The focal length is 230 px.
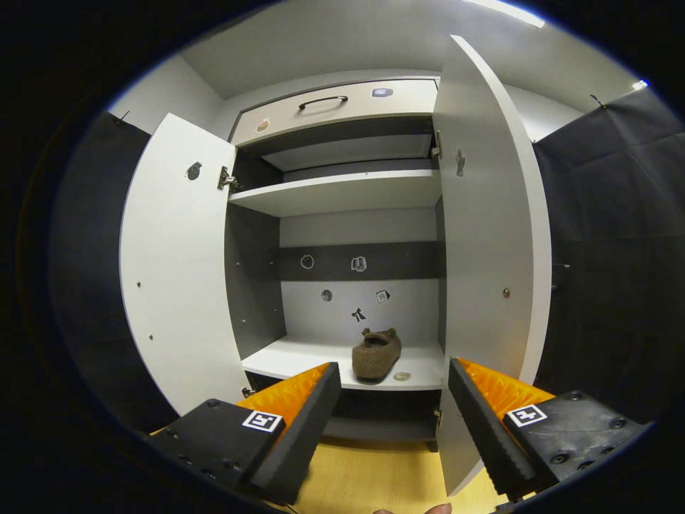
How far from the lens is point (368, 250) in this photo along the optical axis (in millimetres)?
684

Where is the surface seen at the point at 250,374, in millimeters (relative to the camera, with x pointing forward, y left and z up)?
(489, 258, -334)

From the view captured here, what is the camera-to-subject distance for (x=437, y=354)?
1.585 ft

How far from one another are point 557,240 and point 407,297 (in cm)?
83.3

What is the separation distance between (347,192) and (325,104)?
252mm

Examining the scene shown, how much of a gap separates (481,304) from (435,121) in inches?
15.39

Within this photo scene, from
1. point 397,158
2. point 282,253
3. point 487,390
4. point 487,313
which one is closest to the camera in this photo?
point 487,390

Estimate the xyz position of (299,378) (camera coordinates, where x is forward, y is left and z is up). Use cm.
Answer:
(11.9, 3.0, -8.2)

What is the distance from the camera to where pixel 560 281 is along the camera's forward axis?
679 mm

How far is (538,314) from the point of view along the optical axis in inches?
3.65

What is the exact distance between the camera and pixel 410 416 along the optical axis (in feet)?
1.45

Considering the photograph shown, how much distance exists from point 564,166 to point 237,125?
1.31 meters

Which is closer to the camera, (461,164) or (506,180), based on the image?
(506,180)

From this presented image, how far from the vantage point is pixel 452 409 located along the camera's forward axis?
25.2 cm

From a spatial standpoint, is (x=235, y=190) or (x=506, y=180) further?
(x=235, y=190)

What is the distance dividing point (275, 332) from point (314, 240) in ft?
1.17

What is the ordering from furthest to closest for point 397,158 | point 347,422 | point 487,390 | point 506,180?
1. point 397,158
2. point 347,422
3. point 506,180
4. point 487,390

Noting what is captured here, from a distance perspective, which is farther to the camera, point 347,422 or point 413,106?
point 347,422

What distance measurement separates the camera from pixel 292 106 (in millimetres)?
439

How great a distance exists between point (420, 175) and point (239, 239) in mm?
460

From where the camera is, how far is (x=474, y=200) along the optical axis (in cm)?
19.7

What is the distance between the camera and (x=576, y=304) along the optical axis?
1.824 ft

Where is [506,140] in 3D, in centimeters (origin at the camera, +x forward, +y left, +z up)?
(10.7, -10.6, 9.4)
